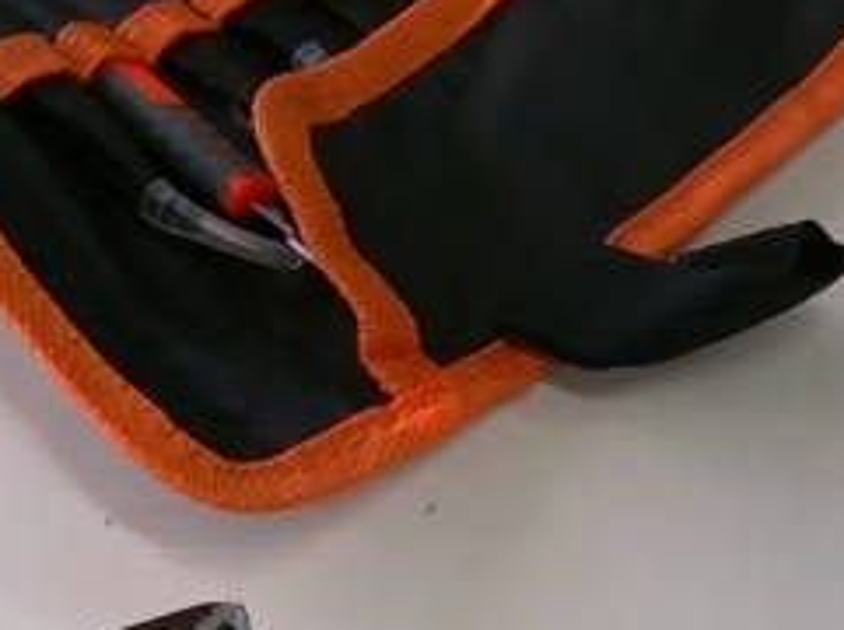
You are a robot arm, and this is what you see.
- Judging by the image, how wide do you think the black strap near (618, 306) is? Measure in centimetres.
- 1.6 centimetres.
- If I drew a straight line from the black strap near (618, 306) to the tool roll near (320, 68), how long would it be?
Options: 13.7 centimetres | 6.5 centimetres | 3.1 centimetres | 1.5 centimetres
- 6.5 centimetres
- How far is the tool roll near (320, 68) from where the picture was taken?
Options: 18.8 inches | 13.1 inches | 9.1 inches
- 9.1 inches
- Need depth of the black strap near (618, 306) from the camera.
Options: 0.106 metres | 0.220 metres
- 0.220 metres
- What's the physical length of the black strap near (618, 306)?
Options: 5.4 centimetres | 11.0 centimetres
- 5.4 centimetres
